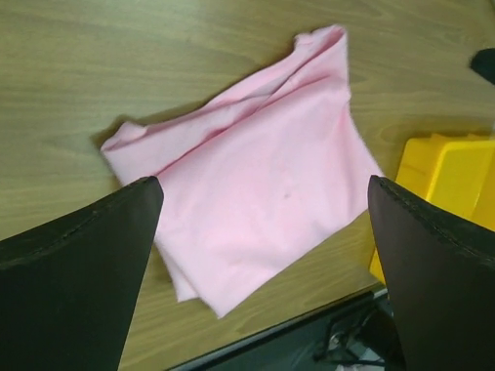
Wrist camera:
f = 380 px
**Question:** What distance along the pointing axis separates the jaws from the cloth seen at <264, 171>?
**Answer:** 0.116 m

